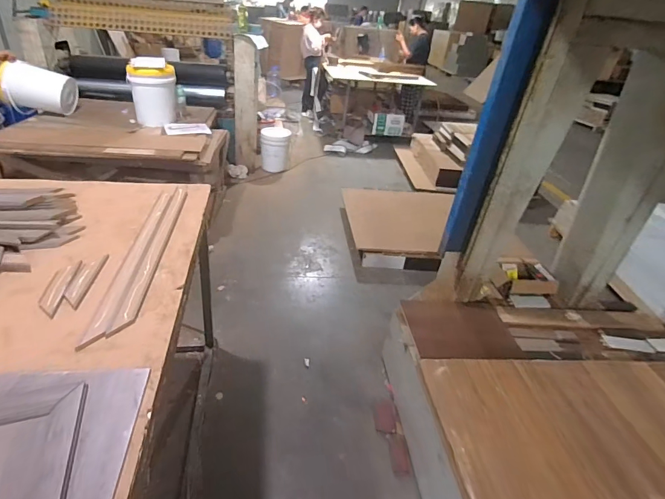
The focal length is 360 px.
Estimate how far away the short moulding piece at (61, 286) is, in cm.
86.6
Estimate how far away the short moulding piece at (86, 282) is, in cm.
89.6
